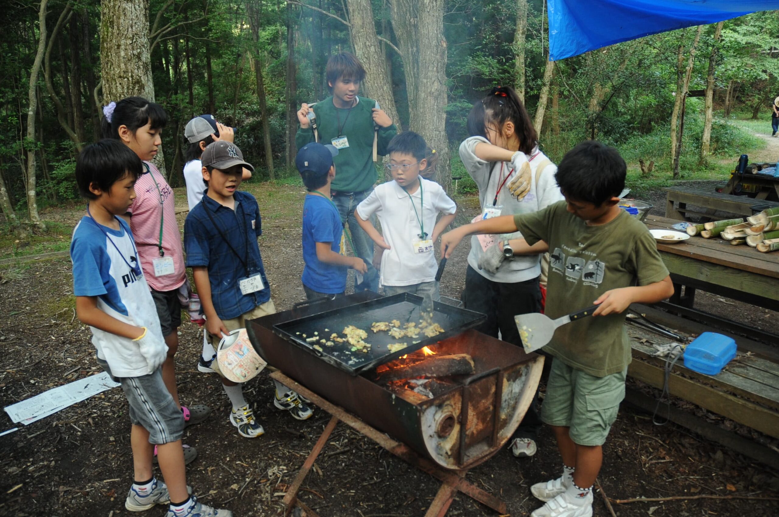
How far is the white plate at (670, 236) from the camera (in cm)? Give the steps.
Endpoints: (652, 235), (690, 237)
True size ≈ 30.7 cm
Size in the image = √((690 - 652)² + (237 - 235)²) = 38 px
Focal length ≈ 470 px
Depth = focal length · true size / size in the image = 470 · 30.7 / 38 = 379.7 cm
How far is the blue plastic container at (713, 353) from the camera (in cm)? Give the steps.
Endpoints: (683, 353), (736, 353)
True size ≈ 31.5 cm
Size in the image = 736 - 683 = 53 px
Depth = focal length · true size / size in the image = 470 · 31.5 / 53 = 279.3 cm
